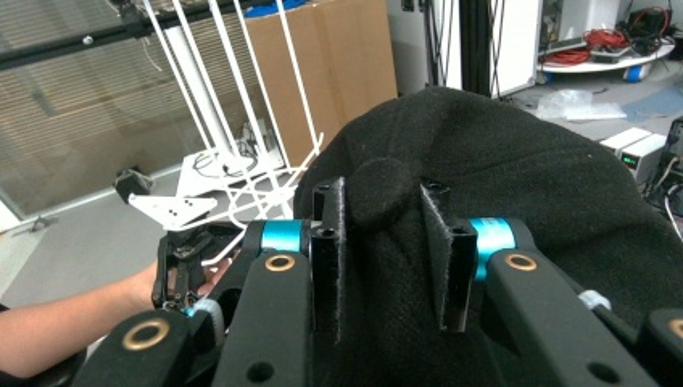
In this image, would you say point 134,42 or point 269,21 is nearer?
point 269,21

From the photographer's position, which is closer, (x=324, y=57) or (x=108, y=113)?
(x=324, y=57)

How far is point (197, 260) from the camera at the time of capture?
0.43 meters

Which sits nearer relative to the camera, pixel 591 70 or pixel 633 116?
pixel 633 116

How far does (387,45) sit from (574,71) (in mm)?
1284

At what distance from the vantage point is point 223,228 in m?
0.47

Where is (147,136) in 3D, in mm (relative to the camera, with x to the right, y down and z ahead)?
(-1326, -389, 2387)

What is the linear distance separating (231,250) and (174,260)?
6.7 cm

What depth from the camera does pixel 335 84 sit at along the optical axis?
1846 mm

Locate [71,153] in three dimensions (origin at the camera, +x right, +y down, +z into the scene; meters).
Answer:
(-1.779, -0.258, 2.294)

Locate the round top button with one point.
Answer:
[379, 194]

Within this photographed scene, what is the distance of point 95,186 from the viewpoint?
243.6 cm

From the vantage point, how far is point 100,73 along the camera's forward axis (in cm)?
213.3

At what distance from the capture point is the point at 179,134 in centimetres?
244.7

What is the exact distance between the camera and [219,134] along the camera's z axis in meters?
2.27

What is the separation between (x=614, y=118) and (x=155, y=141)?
2809mm

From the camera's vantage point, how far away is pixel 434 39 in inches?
56.46

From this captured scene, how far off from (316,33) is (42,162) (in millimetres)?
2001
